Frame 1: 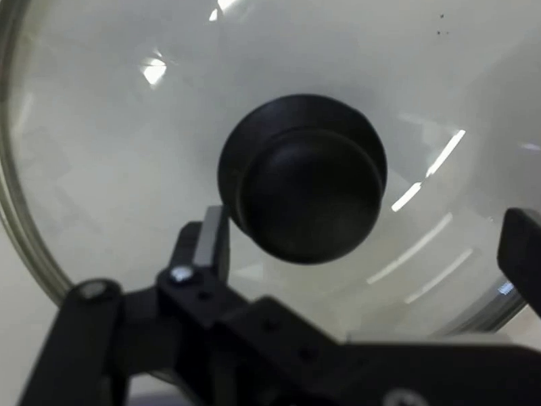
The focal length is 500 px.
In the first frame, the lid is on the left.
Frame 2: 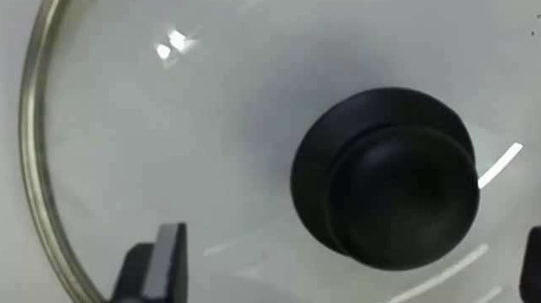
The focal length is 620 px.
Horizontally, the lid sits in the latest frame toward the right.
